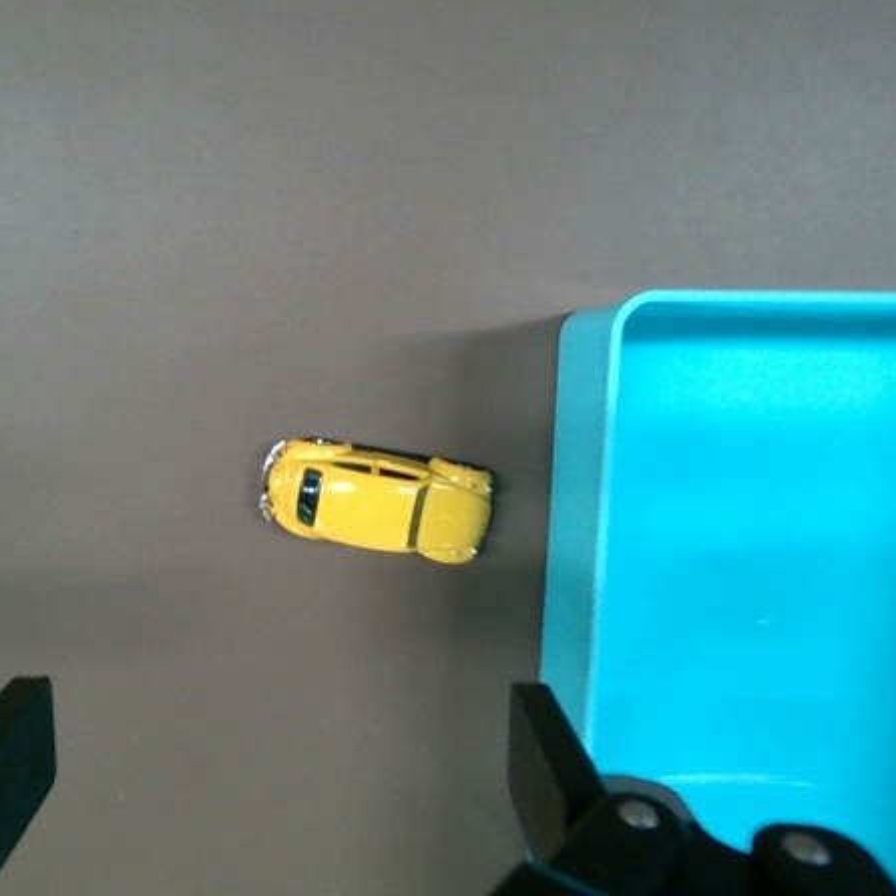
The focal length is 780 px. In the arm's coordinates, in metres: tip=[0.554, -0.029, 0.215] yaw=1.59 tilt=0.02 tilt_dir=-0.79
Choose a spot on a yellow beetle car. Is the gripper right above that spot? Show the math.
Yellow beetle car: at (378, 499)
Where the gripper would land: (318, 494)
Offset right in the picture ≈ 0.027 m
Offset up in the picture ≈ -0.002 m
Picture right, in the arm's axes = (cos(yaw), sin(yaw)) = (cos(1.59), sin(1.59)) = (-0.019, 1.000)
Picture up, in the arm's axes = (-sin(yaw), cos(yaw)) = (-1.000, -0.019)
Move = offset right * picture right + offset up * picture up = 0.027 * (-0.019, 1.000) + (-0.002) * (-1.000, -0.019) = (0.001, 0.027) m
New position = tip + move = (0.554, -0.029) + (0.001, 0.027) = (0.555, -0.002) m
Length of the move = sqrt(0.001^2 + 0.027^2) = 0.027 m
Lined up (within 0.02 m)? 0.027 >= 0.02, so no
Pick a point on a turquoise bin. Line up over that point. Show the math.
Turquoise bin: at (762, 649)
Where the gripper would land: (318, 494)
Offset right in the picture ≈ 0.224 m
Offset up in the picture ≈ -0.092 m
Picture right, in the arm's axes = (cos(yaw), sin(yaw)) = (cos(1.59), sin(1.59)) = (-0.019, 1.000)
Picture up, in the arm's axes = (-sin(yaw), cos(yaw)) = (-1.000, -0.019)
Move = offset right * picture right + offset up * picture up = 0.224 * (-0.019, 1.000) + (-0.092) * (-1.000, -0.019) = (0.088, 0.226) m
New position = tip + move = (0.554, -0.029) + (0.088, 0.226) = (0.642, 0.197) m
Length of the move = sqrt(0.088^2 + 0.226^2) = 0.243 m
Lined up to begin with (within 0.02 m)? 0.243 >= 0.02, so no
